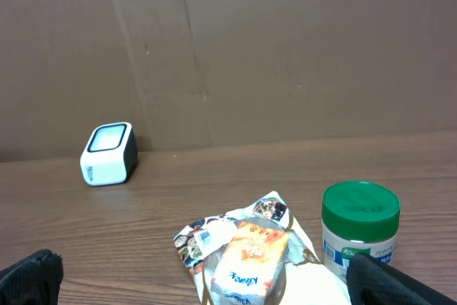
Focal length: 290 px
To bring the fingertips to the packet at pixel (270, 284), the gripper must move 5 cm right, 12 cm down and 10 cm forward.
